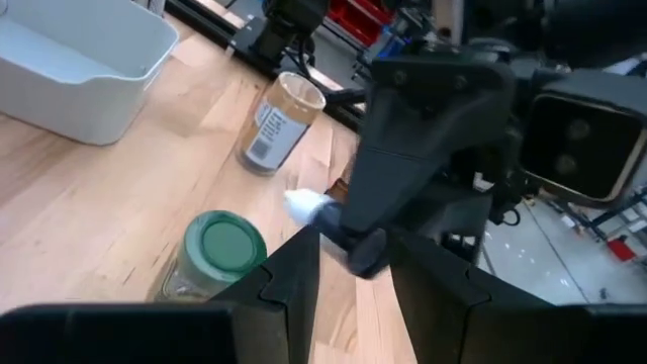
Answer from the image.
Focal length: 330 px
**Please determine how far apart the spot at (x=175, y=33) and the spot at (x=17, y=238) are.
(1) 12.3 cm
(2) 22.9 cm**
(2)

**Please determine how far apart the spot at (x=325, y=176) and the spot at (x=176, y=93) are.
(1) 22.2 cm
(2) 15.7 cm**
(1)

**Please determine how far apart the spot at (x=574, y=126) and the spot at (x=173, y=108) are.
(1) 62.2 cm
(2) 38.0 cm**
(2)

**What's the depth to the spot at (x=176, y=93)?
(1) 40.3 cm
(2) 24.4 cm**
(1)

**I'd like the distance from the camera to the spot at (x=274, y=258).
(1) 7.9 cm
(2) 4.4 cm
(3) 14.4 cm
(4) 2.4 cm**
(1)

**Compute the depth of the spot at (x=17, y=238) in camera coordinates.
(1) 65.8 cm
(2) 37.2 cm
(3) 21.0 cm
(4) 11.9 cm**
(3)

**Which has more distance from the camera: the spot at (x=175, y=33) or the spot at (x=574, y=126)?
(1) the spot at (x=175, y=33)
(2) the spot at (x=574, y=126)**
(1)

